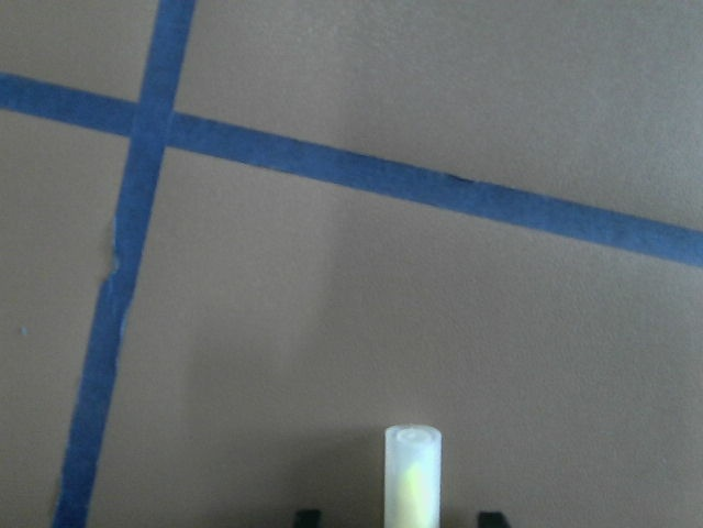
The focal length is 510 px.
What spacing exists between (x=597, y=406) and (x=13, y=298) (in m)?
0.18

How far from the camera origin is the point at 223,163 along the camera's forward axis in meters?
0.15

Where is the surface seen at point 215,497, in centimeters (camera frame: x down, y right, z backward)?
(7.0, -4.1, -15.2)

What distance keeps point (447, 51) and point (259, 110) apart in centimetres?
5.7

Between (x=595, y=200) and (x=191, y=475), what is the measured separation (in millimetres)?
145

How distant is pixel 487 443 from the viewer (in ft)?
0.50

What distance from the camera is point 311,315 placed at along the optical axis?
0.15 m

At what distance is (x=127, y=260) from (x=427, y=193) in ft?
0.29

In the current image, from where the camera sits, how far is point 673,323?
0.497ft

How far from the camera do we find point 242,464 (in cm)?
15.1

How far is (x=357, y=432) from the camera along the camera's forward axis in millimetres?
152

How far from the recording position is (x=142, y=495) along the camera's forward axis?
15.1cm

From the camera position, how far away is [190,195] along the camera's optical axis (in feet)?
0.48

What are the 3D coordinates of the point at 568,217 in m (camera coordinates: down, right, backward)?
(-0.013, 0.064, -0.150)

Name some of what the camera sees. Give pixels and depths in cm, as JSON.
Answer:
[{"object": "yellow pen", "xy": [415, 473], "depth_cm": 14.4}]
